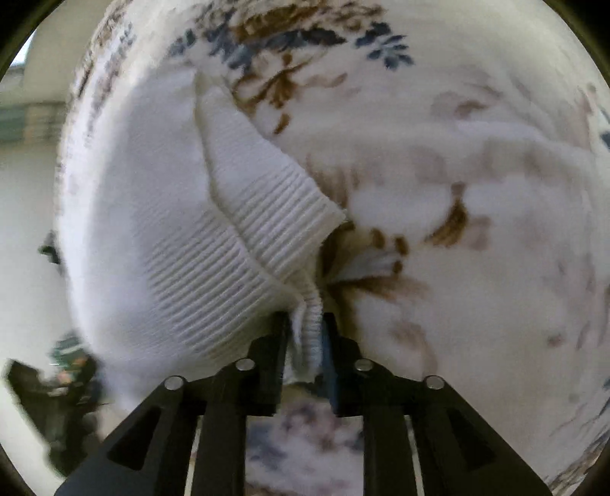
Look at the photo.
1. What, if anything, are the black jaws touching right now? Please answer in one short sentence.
They are gripping the ribbed edge of a piece of white fabric.
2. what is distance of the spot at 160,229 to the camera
The camera is 99 mm from the spot at 160,229.
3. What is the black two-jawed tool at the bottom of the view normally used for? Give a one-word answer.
Grasping
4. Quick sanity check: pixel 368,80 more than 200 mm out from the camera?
Nope
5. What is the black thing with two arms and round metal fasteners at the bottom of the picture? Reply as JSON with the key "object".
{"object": "gripper"}
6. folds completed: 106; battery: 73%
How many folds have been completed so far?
106 folds
